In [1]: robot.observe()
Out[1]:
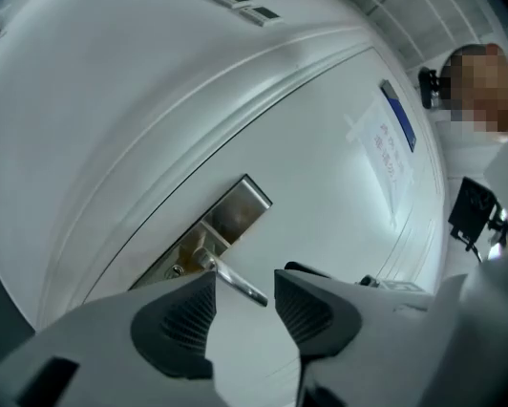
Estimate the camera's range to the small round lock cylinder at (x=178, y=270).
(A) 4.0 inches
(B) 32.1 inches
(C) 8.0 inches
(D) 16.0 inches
(C) 8.0 inches
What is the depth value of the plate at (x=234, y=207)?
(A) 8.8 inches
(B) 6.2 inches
(A) 8.8 inches
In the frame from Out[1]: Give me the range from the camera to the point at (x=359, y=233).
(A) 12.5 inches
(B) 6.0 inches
(A) 12.5 inches
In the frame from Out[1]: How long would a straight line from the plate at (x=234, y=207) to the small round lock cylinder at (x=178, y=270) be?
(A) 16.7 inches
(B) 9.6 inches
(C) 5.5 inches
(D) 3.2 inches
(C) 5.5 inches
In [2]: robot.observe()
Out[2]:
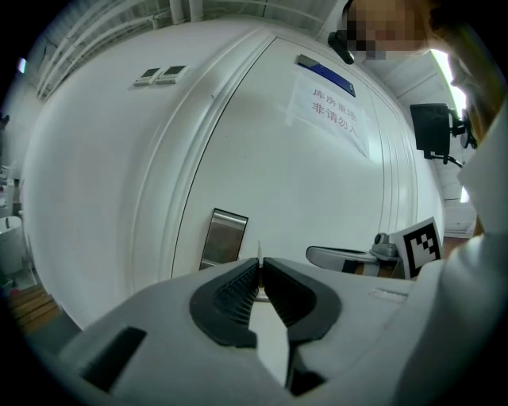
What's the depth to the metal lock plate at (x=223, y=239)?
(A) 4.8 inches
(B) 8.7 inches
(B) 8.7 inches
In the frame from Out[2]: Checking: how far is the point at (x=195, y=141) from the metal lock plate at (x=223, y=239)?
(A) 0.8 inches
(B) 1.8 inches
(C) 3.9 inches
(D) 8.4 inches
(D) 8.4 inches
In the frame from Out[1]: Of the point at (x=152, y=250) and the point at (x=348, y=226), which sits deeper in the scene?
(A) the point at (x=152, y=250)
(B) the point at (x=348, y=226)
(B) the point at (x=348, y=226)
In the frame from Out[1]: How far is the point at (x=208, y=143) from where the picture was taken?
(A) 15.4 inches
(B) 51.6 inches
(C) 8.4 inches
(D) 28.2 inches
(C) 8.4 inches
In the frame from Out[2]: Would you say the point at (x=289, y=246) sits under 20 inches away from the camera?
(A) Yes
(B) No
(A) Yes
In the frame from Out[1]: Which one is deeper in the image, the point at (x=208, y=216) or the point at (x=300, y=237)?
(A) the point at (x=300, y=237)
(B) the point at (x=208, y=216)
(A) the point at (x=300, y=237)
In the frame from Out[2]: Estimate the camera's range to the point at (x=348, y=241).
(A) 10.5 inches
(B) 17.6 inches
(A) 10.5 inches
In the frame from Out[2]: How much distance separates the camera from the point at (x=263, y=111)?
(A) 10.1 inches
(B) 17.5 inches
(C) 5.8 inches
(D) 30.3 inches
(A) 10.1 inches
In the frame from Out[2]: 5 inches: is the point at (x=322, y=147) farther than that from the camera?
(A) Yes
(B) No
(A) Yes
